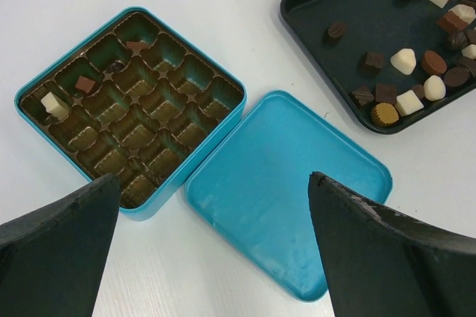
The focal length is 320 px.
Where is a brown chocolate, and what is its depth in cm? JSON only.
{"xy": [456, 77], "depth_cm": 42.4}
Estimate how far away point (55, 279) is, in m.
0.088
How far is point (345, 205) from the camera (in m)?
0.105
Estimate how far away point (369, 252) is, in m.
0.088
